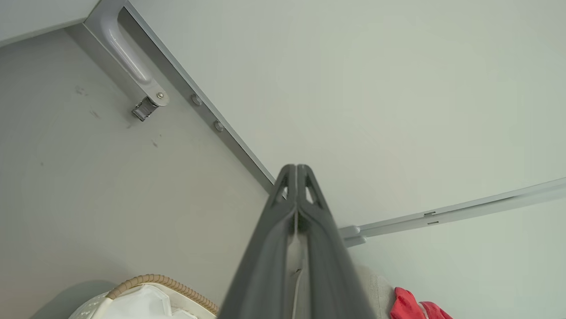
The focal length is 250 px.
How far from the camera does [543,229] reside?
0.741 metres

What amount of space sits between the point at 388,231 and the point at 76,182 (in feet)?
3.040

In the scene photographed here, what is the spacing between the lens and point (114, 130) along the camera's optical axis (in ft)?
1.712

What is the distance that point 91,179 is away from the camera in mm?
456

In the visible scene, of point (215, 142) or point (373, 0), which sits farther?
point (215, 142)

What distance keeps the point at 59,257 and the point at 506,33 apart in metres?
0.898

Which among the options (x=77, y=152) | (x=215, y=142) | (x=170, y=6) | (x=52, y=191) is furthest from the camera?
(x=215, y=142)

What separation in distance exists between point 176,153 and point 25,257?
13.68 inches

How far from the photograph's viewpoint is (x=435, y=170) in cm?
69.4

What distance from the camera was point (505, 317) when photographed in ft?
3.740

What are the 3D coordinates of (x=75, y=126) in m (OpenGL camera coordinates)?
(-0.397, 0.064, -0.460)

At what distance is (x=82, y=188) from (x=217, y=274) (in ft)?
1.181

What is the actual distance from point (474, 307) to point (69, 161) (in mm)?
1667

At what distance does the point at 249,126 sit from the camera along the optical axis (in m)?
0.711

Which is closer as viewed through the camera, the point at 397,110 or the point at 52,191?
the point at 52,191

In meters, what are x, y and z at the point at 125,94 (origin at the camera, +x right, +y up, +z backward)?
(-0.366, 0.150, -0.567)

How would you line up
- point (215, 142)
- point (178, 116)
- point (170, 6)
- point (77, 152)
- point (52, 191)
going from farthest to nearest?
point (215, 142), point (178, 116), point (170, 6), point (77, 152), point (52, 191)

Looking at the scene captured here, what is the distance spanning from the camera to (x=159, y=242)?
0.524 m

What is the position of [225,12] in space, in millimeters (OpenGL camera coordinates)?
(-126, 322, -531)

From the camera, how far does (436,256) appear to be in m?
0.940

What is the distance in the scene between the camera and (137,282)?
0.320 meters

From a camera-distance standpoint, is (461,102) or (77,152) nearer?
(77,152)

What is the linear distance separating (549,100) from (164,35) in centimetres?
90.6
